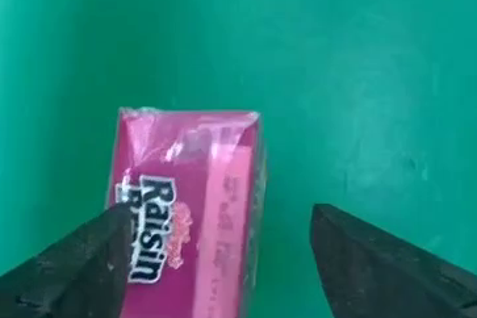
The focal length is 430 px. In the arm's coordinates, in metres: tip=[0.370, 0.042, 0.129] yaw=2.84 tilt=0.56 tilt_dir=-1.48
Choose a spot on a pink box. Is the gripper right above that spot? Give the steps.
Pink box: at (189, 233)
Going straight down, the gripper lands at: (228, 221)
Gap right in the image: about -0.011 m
Gap up in the image: about -0.003 m
Image right, in the arm's axes = (cos(yaw), sin(yaw)) = (cos(2.84), sin(2.84)) = (-0.955, 0.297)
Image up, in the arm's axes = (-sin(yaw), cos(yaw)) = (-0.297, -0.955)
Move = gap right * image right + gap up * image up = -0.011 * (-0.955, 0.297) + (-0.003) * (-0.297, -0.955) = (0.011, 0.000) m
New position = tip + move = (0.370, 0.042) + (0.011, 0.000) = (0.381, 0.042) m
Distance to move = sqrt(0.011^2 + 0.000^2) = 0.011 m
Lined up (within 0.02 m)? 0.011 < 0.02, so yes
